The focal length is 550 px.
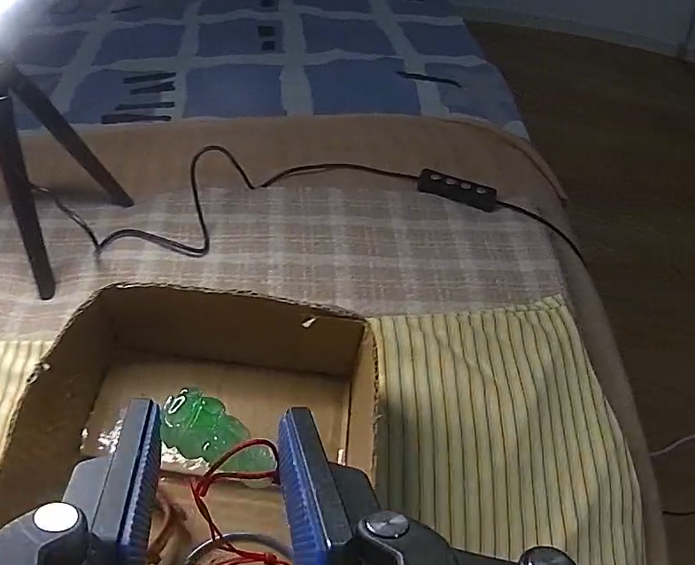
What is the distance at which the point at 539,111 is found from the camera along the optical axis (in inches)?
48.61

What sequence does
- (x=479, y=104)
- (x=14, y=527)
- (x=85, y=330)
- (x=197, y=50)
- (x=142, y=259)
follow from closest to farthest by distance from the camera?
(x=14, y=527), (x=85, y=330), (x=142, y=259), (x=479, y=104), (x=197, y=50)

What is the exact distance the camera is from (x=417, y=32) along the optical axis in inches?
28.38

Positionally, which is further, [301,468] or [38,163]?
[38,163]

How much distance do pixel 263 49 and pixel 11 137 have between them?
1.373ft

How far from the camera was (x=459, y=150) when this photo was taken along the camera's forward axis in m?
0.507

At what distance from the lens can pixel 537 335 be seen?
0.363 meters

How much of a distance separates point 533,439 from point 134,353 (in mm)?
257

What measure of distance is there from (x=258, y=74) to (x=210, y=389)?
425 millimetres

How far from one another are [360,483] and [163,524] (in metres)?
0.206

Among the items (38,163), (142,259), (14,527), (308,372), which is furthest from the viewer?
(38,163)

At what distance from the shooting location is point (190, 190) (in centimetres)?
44.1

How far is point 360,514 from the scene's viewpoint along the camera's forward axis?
0.087 metres

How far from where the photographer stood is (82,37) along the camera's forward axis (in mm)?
671

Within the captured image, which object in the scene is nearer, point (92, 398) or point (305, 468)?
point (305, 468)

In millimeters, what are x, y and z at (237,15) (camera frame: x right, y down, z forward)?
(-146, -397, 729)

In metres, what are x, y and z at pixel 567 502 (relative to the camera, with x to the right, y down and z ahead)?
(0.138, 0.127, 0.290)

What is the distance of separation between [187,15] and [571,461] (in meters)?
0.761

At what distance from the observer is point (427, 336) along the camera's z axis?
0.358 metres

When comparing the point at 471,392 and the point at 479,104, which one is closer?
the point at 471,392

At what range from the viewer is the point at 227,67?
61.5cm

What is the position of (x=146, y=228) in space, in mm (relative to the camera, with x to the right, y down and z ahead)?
(-158, -44, 410)

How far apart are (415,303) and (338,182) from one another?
0.136m
